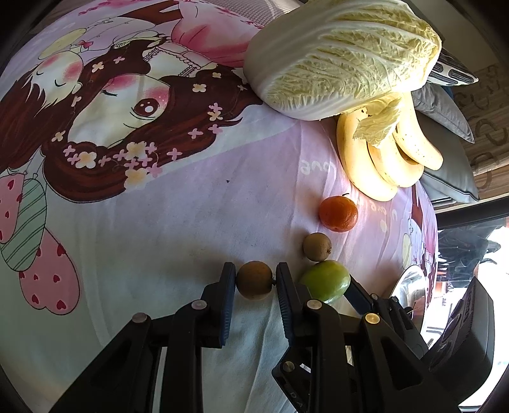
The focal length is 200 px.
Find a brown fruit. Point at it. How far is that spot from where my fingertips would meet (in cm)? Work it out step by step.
Where the fingertips would meet: at (253, 269), depth ≈ 13.1 cm
Brown fruit: at (253, 280), depth ≈ 11.4 cm
Forward = object depth - fingertip depth = 11.4 - 13.1 = -1.7 cm
Right of the fingertips ≈ 0.0 cm
Down from the fingertips ≈ 0.3 cm
Total distance = √(forward² + right² + down²) = √((-1.7)² + 0.0² + 0.3²) = 1.7 cm
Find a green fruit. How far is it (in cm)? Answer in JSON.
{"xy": [327, 280], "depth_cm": 13.9}
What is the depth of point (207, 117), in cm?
14.2
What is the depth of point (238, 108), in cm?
15.6
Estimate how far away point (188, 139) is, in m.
0.13
